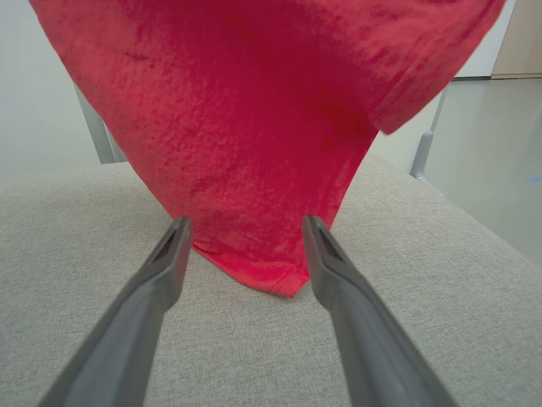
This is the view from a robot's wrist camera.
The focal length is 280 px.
> please estimate depth for the spot at pixel 217,242
25.2 cm.
> Give me the depth of the spot at pixel 510,71.
316.8 cm.
> Identify the one closer to the camera: the spot at pixel 261,377 or the spot at pixel 335,227.
The spot at pixel 261,377.
